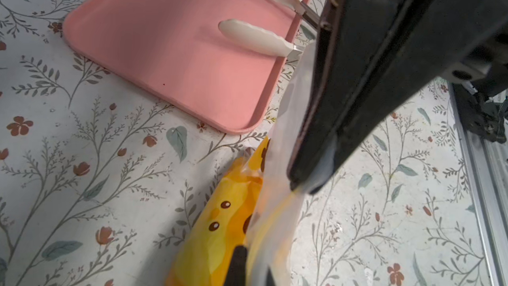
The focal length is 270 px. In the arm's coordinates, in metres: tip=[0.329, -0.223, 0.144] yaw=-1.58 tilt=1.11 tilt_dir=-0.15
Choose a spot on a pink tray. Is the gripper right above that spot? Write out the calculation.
Pink tray: pixel (142, 27)
Spot straight below the gripper: (212, 277)
Offset right in the image ≈ -0.089 m
Offset up in the image ≈ 0.227 m
Image right, in the arm's axes = (cos(yaw), sin(yaw)) = (cos(-1.58), sin(-1.58)) = (-0.009, -1.000)
Image up, in the arm's axes = (-sin(yaw), cos(yaw)) = (1.000, -0.009)
Move = offset right × image right + offset up × image up = -0.089 × (-0.009, -1.000) + 0.227 × (1.000, -0.009) = (0.228, 0.087) m
New position = tip + move = (0.329, -0.223) + (0.228, 0.087) = (0.557, -0.136) m
Length of the move = √(0.228² + 0.087²) = 0.244 m
Lined up (within 0.02 m)? 0.244 ≥ 0.02, so no
